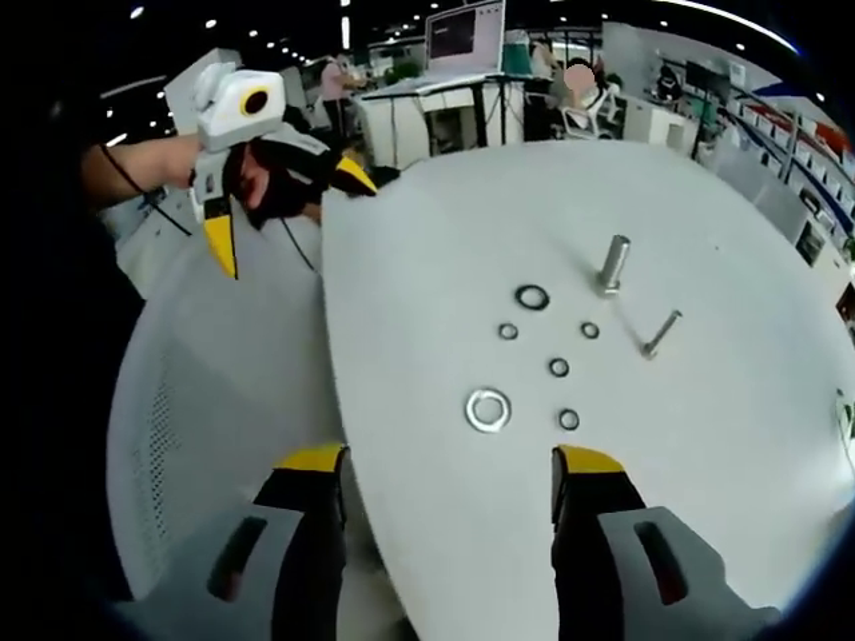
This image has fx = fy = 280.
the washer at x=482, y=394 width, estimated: 3.3 cm
